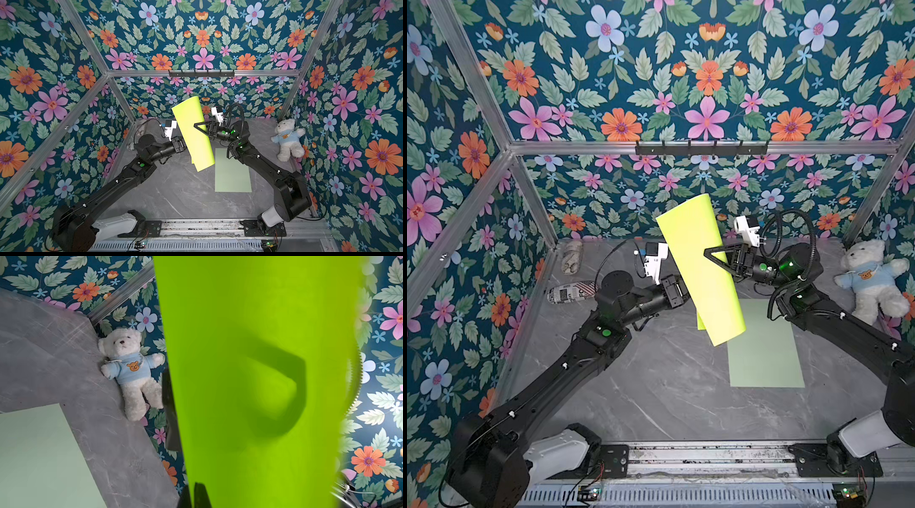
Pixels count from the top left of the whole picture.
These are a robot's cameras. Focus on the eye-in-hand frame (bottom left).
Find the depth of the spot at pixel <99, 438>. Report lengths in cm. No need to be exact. 55 cm, roughly.
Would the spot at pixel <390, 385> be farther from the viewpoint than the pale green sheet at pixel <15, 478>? Yes
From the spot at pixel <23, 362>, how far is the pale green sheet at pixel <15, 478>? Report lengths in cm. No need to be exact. About 24 cm.
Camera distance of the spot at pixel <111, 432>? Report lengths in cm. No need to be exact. Looks like 59 cm.
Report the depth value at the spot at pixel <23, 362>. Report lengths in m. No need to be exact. Around 0.46 m.
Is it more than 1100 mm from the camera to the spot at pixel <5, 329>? No
